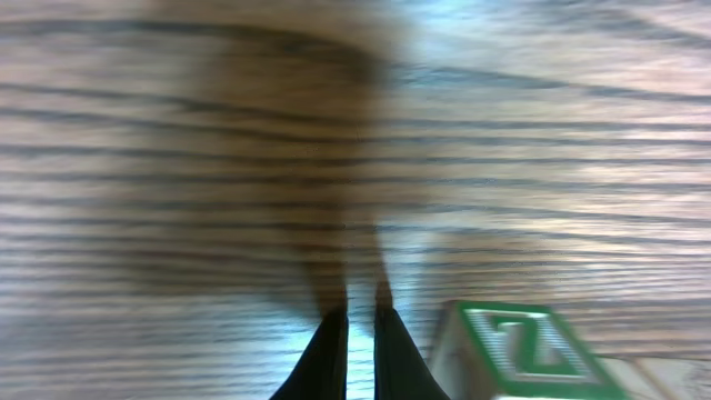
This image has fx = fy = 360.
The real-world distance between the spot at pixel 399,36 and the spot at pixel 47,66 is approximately 2.7 in.
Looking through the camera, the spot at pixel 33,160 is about 3.0 in away.
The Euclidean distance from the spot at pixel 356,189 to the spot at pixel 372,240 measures 0.6 in.
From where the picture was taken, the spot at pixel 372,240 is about 3.5 in away.
